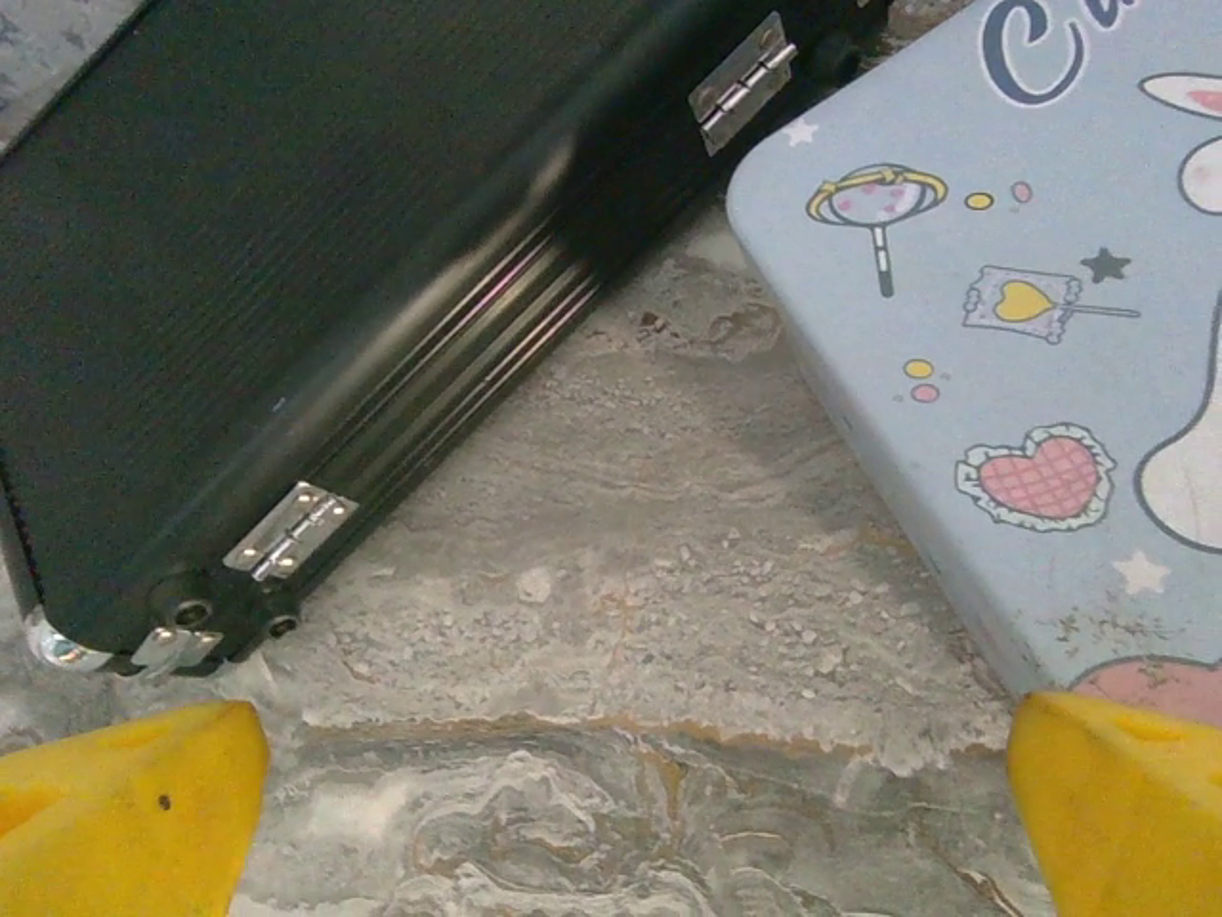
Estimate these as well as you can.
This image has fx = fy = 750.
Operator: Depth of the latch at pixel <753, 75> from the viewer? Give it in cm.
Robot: 19.3
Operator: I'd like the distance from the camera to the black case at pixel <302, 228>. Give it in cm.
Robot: 19.8
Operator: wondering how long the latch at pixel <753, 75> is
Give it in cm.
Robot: 3.1
